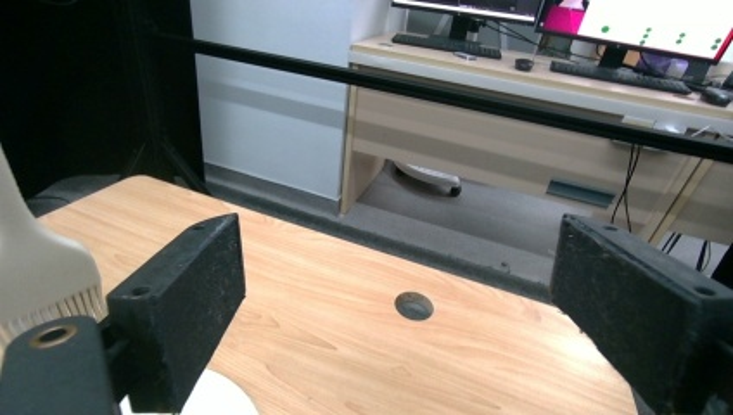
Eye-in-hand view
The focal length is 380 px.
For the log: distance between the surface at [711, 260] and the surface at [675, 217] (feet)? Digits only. 2.9
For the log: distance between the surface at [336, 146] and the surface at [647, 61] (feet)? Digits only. 4.0
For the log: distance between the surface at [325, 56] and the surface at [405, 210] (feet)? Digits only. 2.6
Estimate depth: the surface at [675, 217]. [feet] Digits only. 4.1
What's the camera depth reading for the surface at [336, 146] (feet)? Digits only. 5.1
